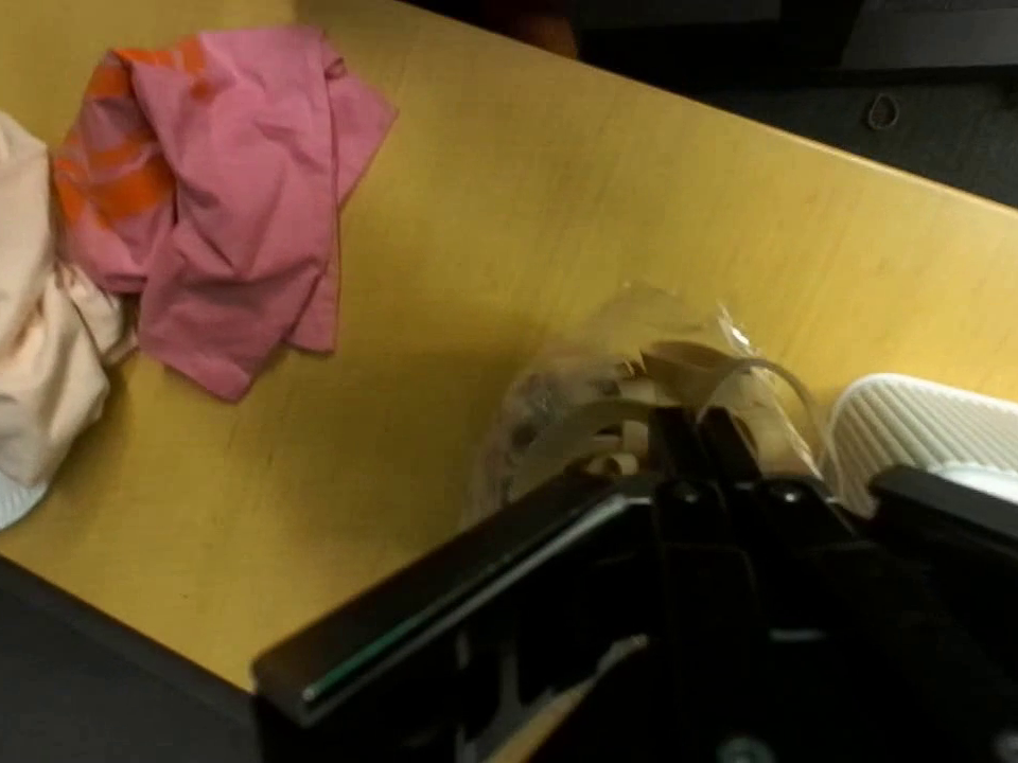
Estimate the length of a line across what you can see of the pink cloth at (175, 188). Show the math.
Physical size ≈ 17.3 cm
Edges: (57, 158), (336, 231)
Apparent size = √((336 - 57)² + (231 - 158)²) = 288 px
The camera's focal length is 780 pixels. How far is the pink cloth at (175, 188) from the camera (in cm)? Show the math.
Distance from the camera = focal length · physical size / apparent size = 780 · 17.3 / 288 = 46.9 cm
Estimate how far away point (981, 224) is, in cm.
39.4
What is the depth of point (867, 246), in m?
0.408
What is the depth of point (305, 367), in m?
0.498
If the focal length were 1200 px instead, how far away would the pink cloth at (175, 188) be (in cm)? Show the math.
Distance from the camera = focal length · physical size / apparent size = 1200 · 17.3 / 288 = 72.1 cm
